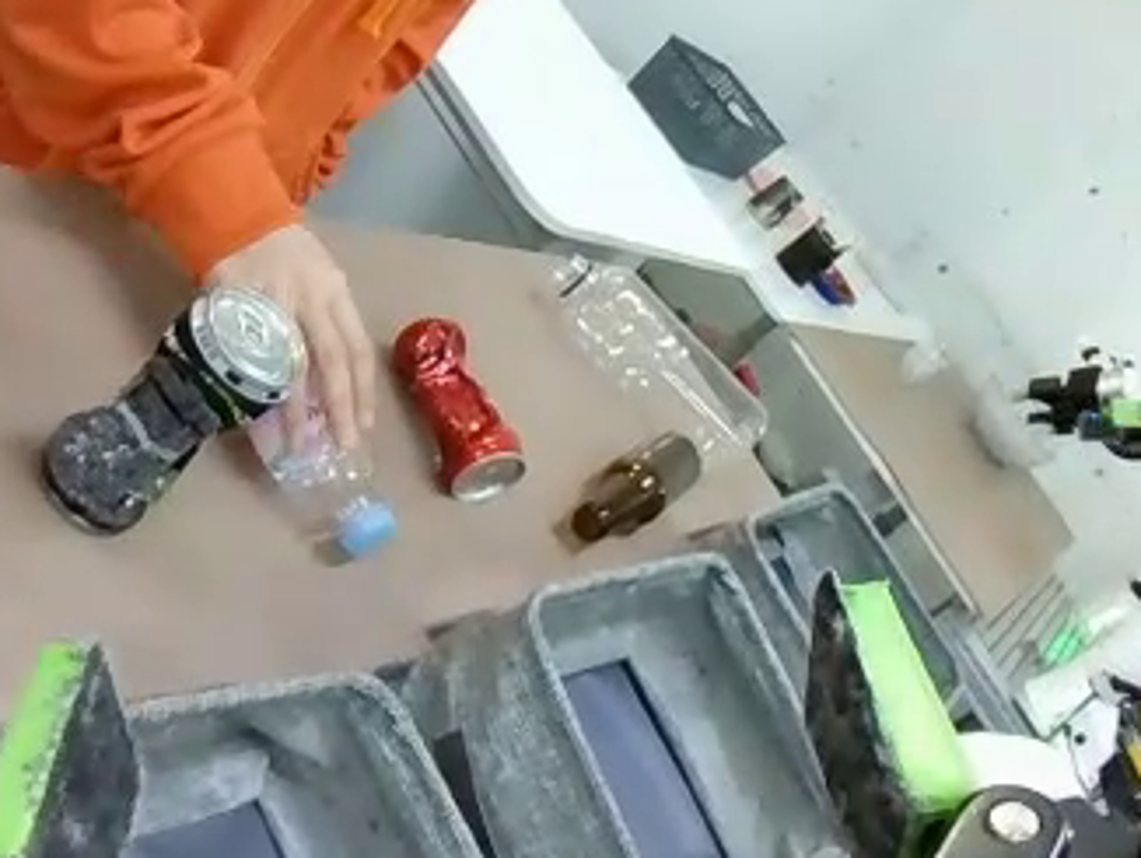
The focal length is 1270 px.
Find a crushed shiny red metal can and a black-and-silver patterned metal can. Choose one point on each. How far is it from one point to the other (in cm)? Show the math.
Crushed shiny red metal can: at (456, 407), depth ≈ 82.9 cm
Black-and-silver patterned metal can: at (152, 421), depth ≈ 54.9 cm
Gap across the image ≈ 14.0 cm
Depth gap = 82.9 - 54.9 = 28.0 cm
Total distance = √(gap across the image² + depth gap²) = √(14.0² + 28.0²) = 31.3 cm
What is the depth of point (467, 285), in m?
1.033
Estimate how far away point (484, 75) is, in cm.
145.9
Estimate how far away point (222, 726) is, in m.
0.502
